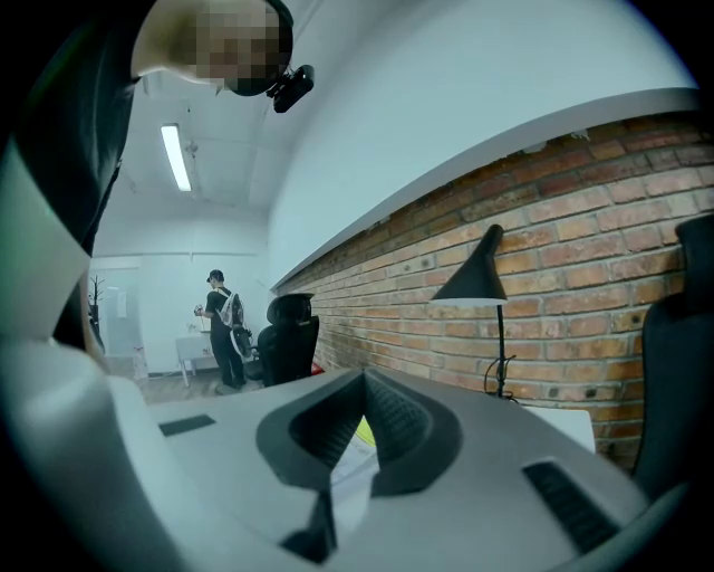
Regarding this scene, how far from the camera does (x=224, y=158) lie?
1.728 metres

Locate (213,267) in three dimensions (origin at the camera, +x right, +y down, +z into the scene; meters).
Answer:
(-2.606, -0.280, 2.449)

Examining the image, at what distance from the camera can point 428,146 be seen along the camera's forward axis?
1.285ft

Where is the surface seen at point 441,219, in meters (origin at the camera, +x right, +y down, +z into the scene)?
(0.282, -0.220, 0.529)

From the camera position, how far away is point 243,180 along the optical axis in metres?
2.261

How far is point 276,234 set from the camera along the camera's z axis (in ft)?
7.411

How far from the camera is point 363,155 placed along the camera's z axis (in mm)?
639

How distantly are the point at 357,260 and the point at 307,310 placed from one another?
0.402 meters

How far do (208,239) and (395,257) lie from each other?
3472 millimetres

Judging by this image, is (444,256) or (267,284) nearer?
(444,256)

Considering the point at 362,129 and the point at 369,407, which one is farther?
the point at 362,129

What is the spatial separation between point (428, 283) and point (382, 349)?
40.0 cm

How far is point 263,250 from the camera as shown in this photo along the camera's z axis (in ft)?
9.685

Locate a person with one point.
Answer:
(222, 325)

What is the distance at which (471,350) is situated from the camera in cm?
45.1

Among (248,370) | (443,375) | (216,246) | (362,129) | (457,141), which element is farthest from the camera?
(216,246)

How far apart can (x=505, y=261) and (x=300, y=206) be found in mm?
1445

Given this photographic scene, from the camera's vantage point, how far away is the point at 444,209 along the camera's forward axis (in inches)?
20.34
